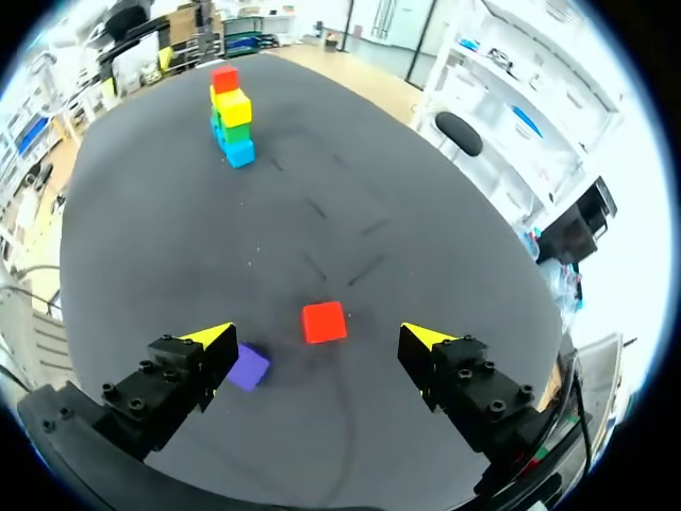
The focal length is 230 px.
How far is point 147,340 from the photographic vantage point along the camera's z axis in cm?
15.6

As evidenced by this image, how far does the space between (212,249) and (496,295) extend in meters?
0.36

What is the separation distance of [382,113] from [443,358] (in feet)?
1.54

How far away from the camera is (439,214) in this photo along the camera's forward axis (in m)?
0.28

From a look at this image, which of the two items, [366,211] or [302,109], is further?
[302,109]

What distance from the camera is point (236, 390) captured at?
0.15 metres

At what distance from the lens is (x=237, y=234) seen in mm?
225

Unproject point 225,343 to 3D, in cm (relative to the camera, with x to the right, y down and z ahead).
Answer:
(-4.7, 4.4, 9.0)

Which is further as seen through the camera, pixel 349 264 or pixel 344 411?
pixel 349 264

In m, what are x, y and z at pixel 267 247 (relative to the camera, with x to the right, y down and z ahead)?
(-0.060, -0.001, 0.224)

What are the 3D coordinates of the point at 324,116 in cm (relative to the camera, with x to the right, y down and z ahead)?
(-0.5, -23.9, 35.7)

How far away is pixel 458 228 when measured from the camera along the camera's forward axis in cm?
27.9

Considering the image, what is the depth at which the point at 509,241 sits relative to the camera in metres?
0.29

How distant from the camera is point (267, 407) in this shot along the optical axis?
153 mm

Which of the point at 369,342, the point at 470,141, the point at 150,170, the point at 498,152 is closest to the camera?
the point at 369,342

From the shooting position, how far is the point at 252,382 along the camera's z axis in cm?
13.8

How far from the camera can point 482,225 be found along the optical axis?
0.962 ft

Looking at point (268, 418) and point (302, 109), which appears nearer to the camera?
point (268, 418)

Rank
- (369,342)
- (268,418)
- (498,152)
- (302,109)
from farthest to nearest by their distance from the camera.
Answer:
(498,152), (302,109), (369,342), (268,418)

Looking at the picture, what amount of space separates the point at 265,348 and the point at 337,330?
6.7 centimetres

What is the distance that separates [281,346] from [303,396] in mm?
50

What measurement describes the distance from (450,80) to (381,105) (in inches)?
46.89
